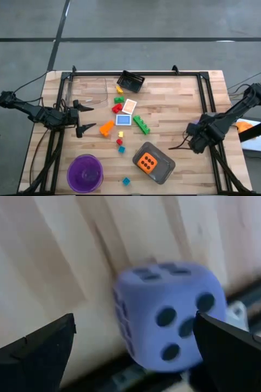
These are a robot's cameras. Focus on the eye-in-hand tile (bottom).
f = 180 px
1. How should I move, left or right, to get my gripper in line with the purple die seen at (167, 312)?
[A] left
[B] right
[B] right
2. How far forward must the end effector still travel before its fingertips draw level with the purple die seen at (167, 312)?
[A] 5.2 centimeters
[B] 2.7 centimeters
[B] 2.7 centimeters
